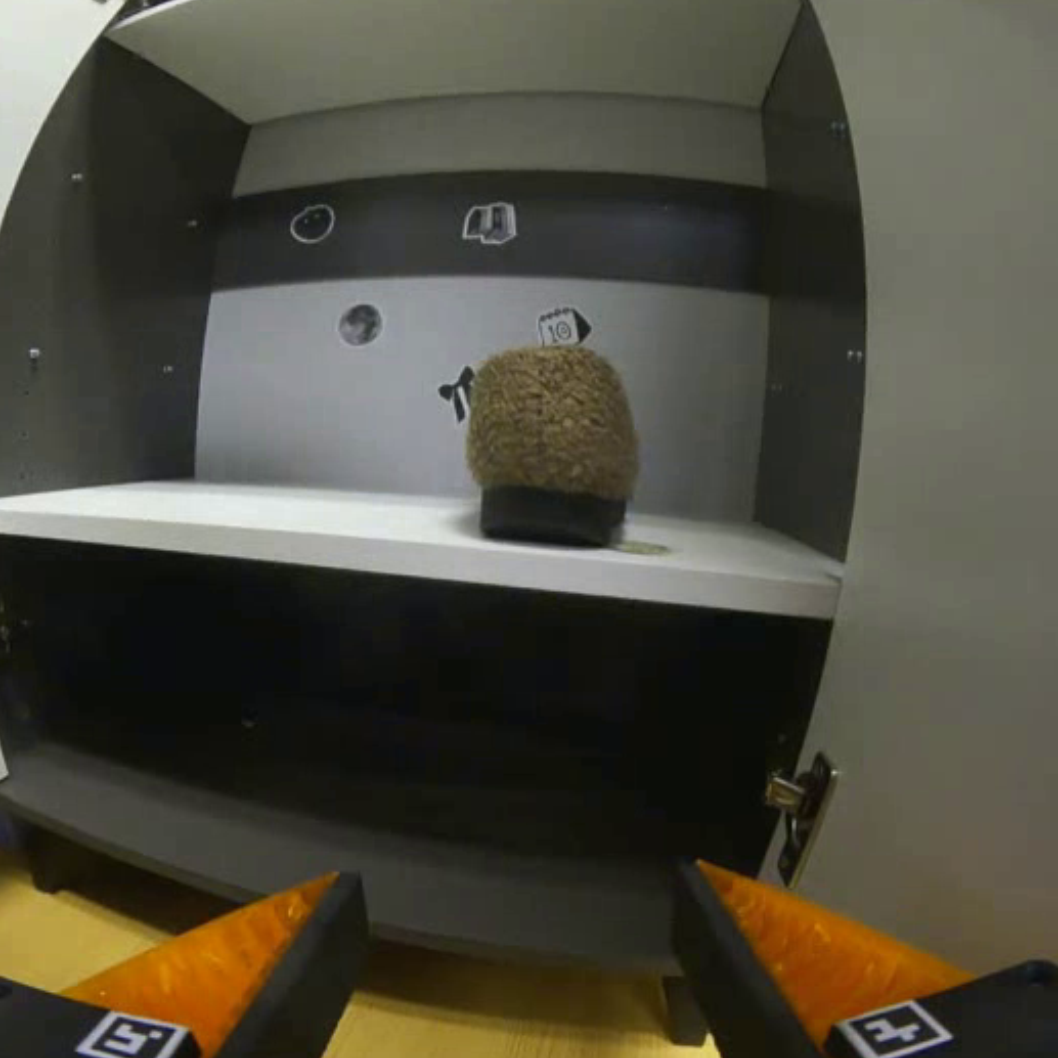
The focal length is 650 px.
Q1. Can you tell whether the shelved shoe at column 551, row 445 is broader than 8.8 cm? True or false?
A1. false

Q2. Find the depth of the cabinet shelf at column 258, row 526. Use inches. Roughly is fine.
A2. Approximately 11 in.

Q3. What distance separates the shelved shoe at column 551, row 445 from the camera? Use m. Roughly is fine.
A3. It's 0.24 m away.

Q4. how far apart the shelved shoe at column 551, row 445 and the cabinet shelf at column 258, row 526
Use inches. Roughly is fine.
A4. Looks like 5 in.

